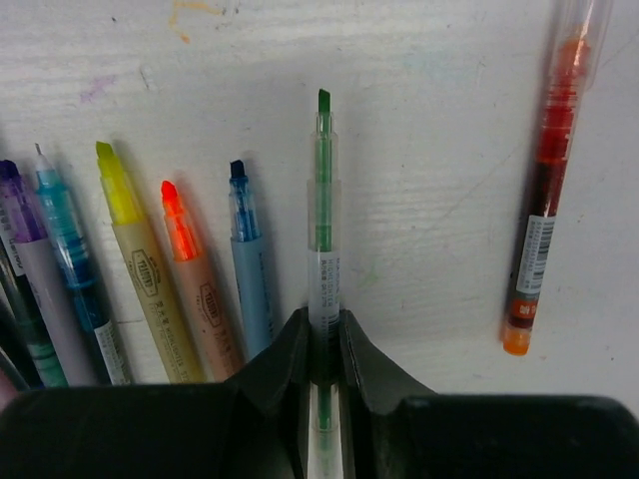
Looking through the camera, the surface at (240, 379) is about 3.3 inches away.
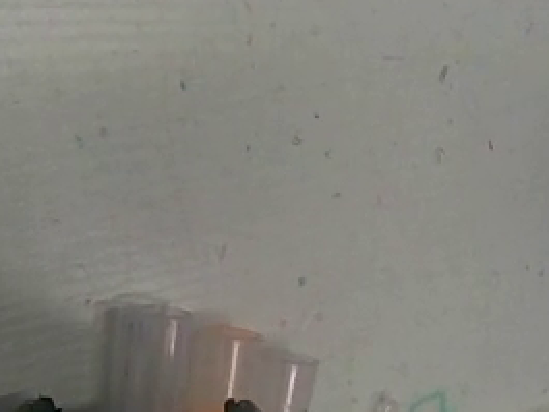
Looking through the camera, the surface at (241, 87) is about 6.5 inches away.
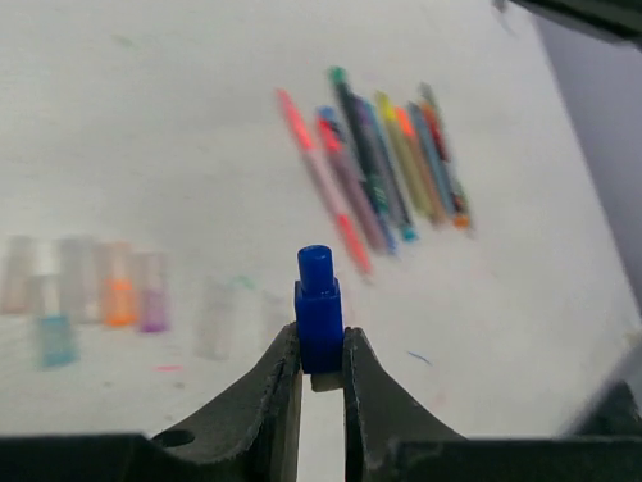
Looking through the camera, the surface at (506, 40) is about 23.4 inches away.
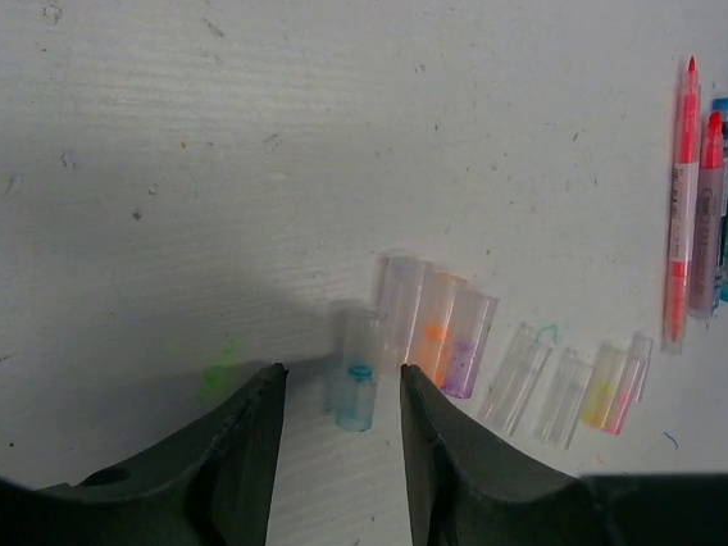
Looking through the camera, the surface at (181, 433) is about 3.6 inches away.
